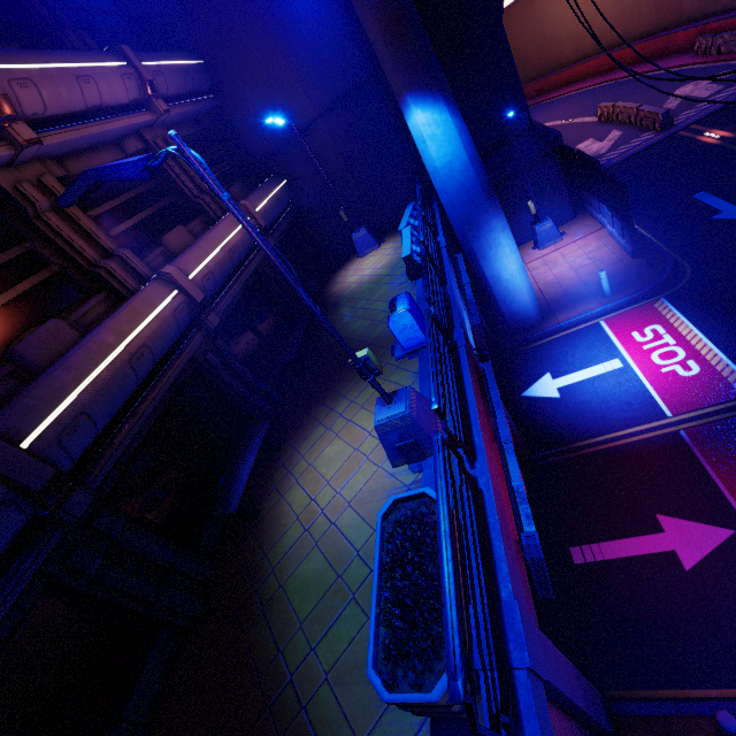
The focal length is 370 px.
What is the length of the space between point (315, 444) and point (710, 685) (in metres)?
8.05

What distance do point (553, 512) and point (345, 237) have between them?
1406 cm

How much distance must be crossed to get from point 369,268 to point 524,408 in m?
8.04

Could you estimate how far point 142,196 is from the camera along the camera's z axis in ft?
33.8

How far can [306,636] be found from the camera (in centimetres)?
548

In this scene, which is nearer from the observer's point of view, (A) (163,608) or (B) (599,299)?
(A) (163,608)

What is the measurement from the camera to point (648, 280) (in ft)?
40.3

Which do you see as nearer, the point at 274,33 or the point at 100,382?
the point at 100,382

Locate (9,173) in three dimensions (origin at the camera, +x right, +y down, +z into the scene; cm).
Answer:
(-683, -372, 702)

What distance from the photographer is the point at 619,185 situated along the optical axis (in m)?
12.4

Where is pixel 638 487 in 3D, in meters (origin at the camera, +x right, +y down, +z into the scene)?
(6.23, 2.74, 8.47)

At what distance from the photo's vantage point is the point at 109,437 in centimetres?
647

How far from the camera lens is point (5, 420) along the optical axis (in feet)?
16.8

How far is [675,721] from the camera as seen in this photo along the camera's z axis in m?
5.80

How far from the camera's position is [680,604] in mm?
6805

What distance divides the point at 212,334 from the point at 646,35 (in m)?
36.5

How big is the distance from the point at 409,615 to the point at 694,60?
33.9m

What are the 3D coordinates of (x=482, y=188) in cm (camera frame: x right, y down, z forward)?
(350, -551, 1126)

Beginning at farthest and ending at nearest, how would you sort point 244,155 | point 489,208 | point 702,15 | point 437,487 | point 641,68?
point 641,68
point 702,15
point 244,155
point 489,208
point 437,487

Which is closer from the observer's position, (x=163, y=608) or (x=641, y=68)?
(x=163, y=608)

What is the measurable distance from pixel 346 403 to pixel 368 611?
4.76 m

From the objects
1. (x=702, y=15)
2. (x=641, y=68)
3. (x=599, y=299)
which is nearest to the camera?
(x=599, y=299)

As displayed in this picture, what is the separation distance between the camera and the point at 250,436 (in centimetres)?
916
